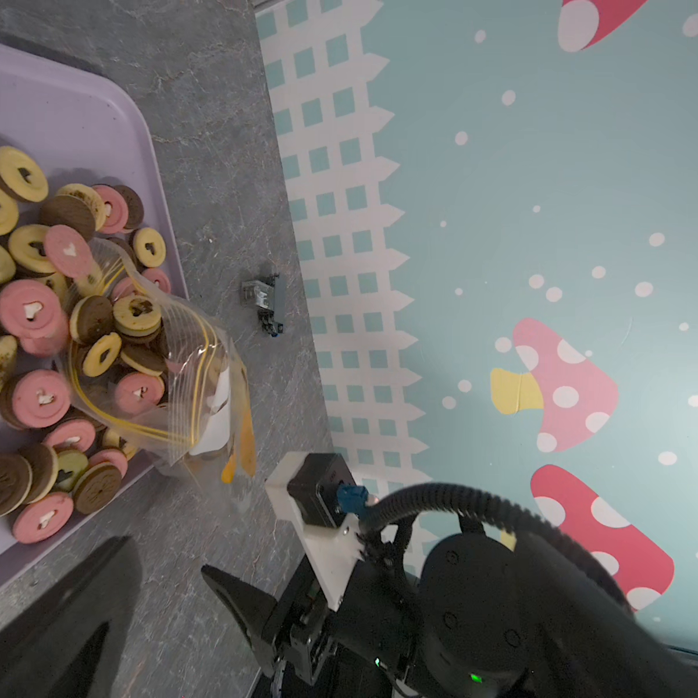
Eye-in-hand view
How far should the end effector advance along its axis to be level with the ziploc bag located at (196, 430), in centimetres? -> 12
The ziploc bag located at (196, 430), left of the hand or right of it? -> left
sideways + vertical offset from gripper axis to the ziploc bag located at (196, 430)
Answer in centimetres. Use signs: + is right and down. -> [-7, 6]
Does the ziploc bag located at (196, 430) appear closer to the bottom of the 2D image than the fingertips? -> no
